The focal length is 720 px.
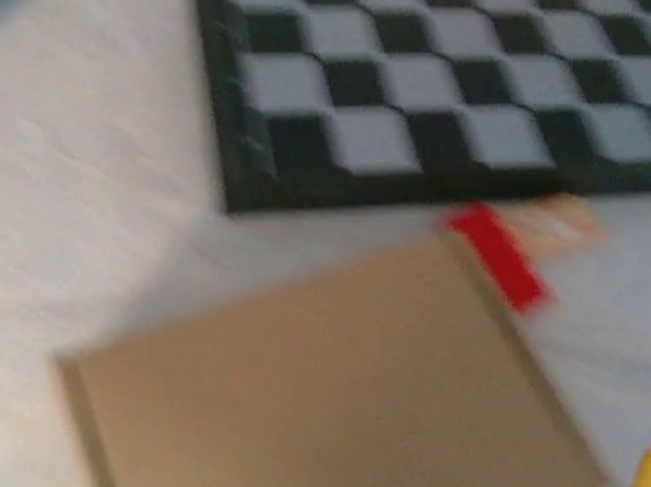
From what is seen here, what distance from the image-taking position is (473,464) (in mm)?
306

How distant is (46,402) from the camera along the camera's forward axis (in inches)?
12.49

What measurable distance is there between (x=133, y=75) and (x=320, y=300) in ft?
0.642

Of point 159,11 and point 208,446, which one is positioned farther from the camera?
point 159,11

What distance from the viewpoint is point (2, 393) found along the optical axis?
0.315m

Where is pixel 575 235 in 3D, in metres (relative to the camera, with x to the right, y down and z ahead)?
(0.142, -0.005, 0.419)

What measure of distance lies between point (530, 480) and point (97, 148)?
10.84 inches

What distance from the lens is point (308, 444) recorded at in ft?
0.960

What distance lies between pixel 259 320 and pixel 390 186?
113mm

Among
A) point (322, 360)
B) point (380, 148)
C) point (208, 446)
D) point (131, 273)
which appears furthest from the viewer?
point (380, 148)

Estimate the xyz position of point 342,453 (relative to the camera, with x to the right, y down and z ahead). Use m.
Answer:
(0.007, 0.085, 0.294)

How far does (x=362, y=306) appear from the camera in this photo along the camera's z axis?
0.331 metres

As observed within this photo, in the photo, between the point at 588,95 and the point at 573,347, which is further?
the point at 588,95

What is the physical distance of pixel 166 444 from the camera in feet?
0.916

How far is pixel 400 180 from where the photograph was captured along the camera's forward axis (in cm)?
38.2

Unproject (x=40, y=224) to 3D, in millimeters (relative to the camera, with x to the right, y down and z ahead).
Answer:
(-148, -10, 361)

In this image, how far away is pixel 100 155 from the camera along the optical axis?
0.390 meters

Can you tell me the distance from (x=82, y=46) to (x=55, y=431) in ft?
0.778

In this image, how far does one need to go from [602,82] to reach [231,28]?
0.753 feet

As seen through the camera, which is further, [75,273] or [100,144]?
[100,144]

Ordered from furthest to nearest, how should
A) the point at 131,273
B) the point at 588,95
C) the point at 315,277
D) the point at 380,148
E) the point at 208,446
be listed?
the point at 588,95, the point at 380,148, the point at 131,273, the point at 315,277, the point at 208,446

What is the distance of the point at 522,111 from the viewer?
1.382 ft

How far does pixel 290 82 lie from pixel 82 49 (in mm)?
136
